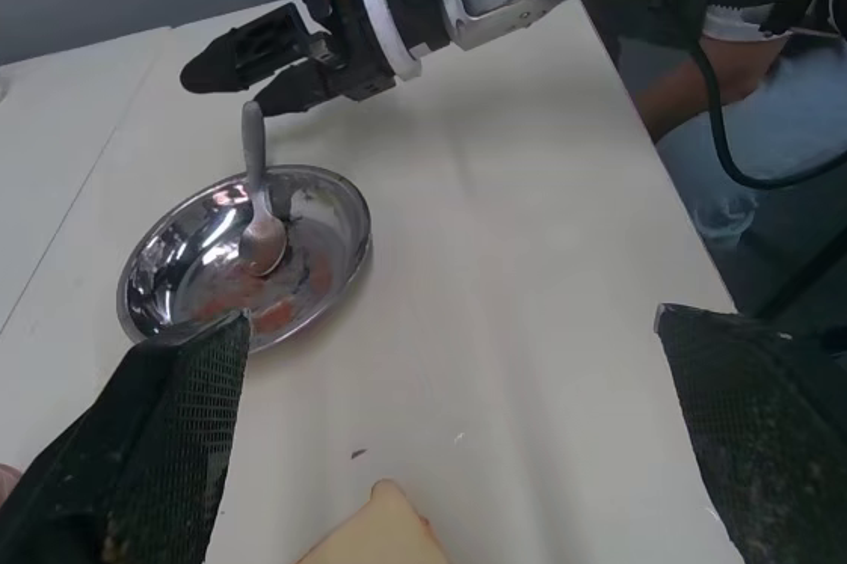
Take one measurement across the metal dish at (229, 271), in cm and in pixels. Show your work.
Real size ~ 13.5 cm
Endpoints: (122, 325), (365, 204)
Apparent size = sqrt((365 - 122)**2 + (325 - 204)**2) = 271 px
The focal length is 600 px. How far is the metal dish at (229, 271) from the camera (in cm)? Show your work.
Distance = focal length * real size / apparent size = 600 * 13.5 / 271 = 29.9 cm
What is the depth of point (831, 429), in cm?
6.1
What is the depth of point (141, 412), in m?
0.064
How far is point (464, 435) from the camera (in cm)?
23.7
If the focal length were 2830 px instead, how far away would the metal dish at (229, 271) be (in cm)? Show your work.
Distance = focal length * real size / apparent size = 2830 * 13.5 / 271 = 141.0 cm
